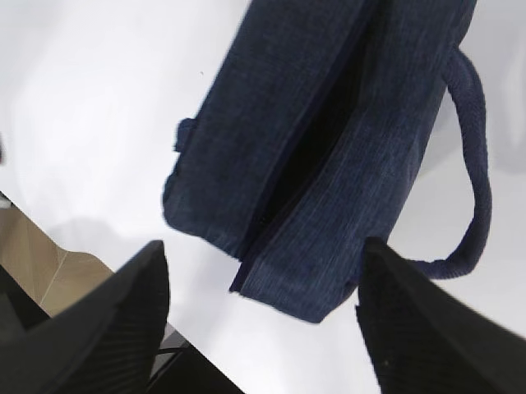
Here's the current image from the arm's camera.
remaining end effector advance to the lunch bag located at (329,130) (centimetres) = 9.1
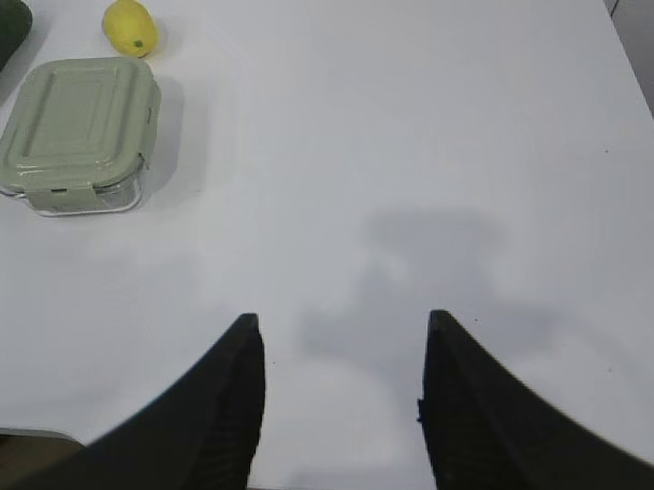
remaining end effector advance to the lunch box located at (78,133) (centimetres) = 27.5
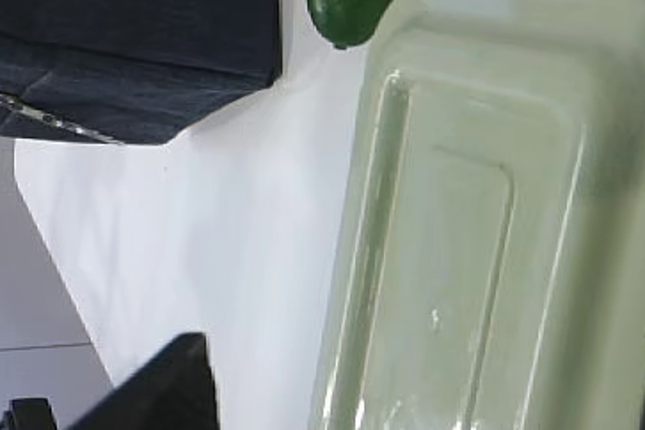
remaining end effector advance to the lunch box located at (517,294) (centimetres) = 4.2
